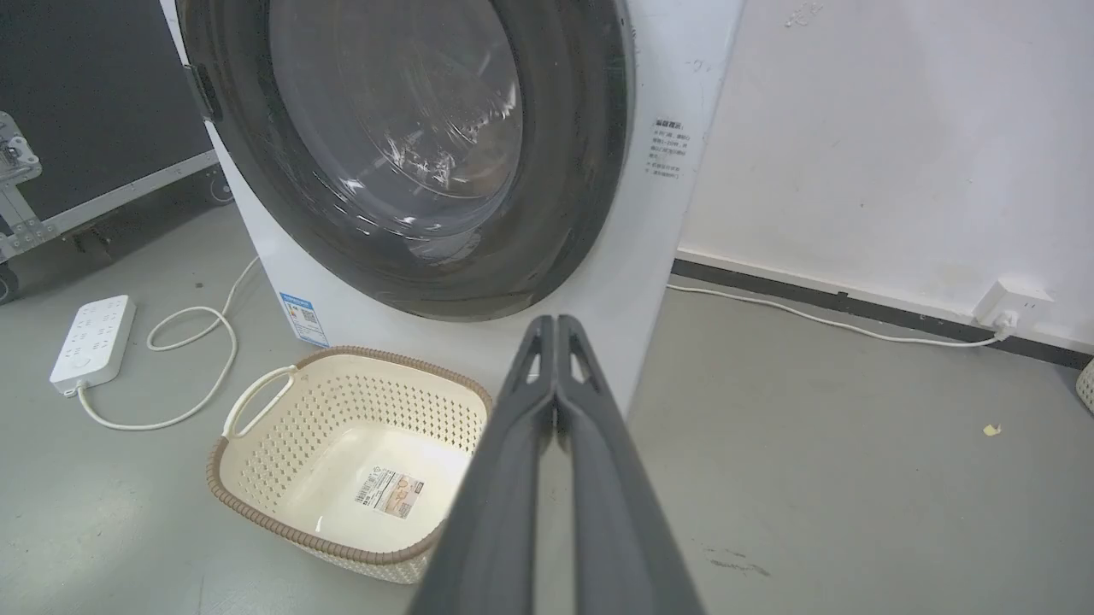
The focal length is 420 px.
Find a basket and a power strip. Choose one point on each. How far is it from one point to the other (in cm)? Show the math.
Basket: pixel (339, 468), depth ≈ 61.0 cm
Power strip: pixel (89, 360), depth ≈ 71.8 cm
Difference in the image plane ≈ 54.3 cm
Depth difference = 71.8 - 61.0 = 10.8 cm
Distance = sqrt(difference in the image plane^2 + depth difference^2) = sqrt(54.3^2 + 10.8^2) = 55.4 cm
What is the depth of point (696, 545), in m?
0.553
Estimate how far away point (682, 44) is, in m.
0.303
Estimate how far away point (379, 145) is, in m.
0.500
